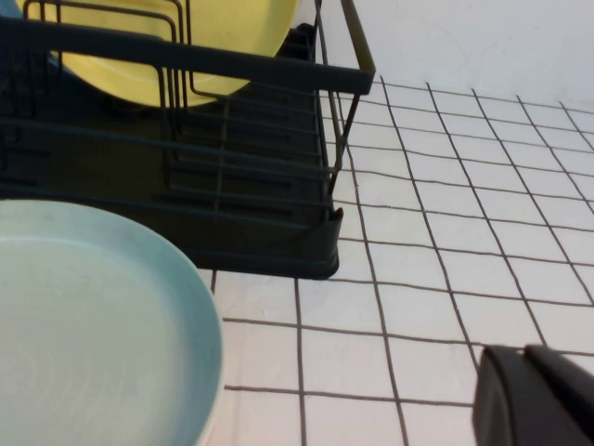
The camera sees point [181, 184] at a depth of 35.8 cm.
Straight-line distance, point [473, 365] to point [181, 184]: 20.6 cm.
The range from the camera to point [242, 303] is 31.4 cm.
As far as I can tell, point [243, 327] is 30.3 cm from the camera.
In this image, the depth of point [286, 310] is roughly 31.6 cm.
Comparing point [485, 185] and point [473, 365], the smaller distance from the camera belongs to point [473, 365].
